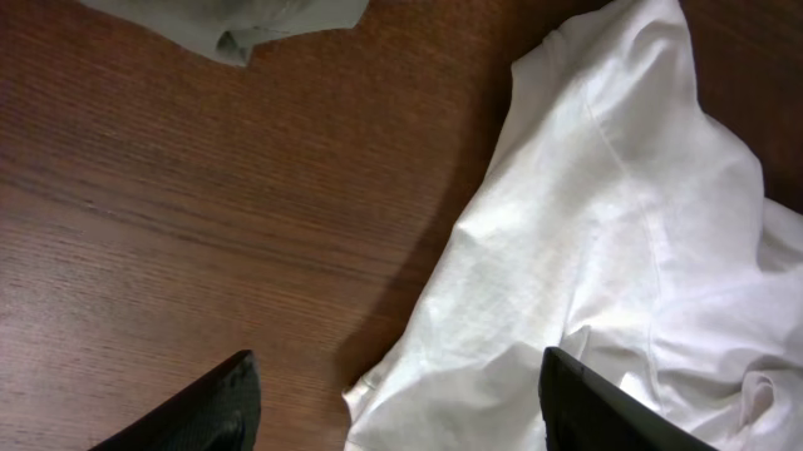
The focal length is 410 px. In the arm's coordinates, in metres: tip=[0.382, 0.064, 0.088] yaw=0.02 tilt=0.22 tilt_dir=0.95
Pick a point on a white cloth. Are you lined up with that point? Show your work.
White cloth: at (622, 257)
Going straight down, the gripper lands at: (372, 241)
Offset right in the image ≈ 0.109 m
Offset up in the image ≈ -0.003 m
Image right, in the arm's axes = (cos(yaw), sin(yaw)) = (cos(0.02), sin(0.02)) = (1.000, 0.020)
Image up, in the arm's axes = (-sin(yaw), cos(yaw)) = (-0.020, 1.000)
Move = offset right × image right + offset up × image up = 0.109 × (1.000, 0.020) + (-0.003) × (-0.020, 1.000) = (0.109, -0.001) m
Goal = tip + move = (0.382, 0.064) + (0.109, -0.001) = (0.491, 0.063) m
Length of the move = √(0.109² + (-0.001)²) = 0.109 m
Lined up (within 0.02 m)? 0.109 ≥ 0.02, so no
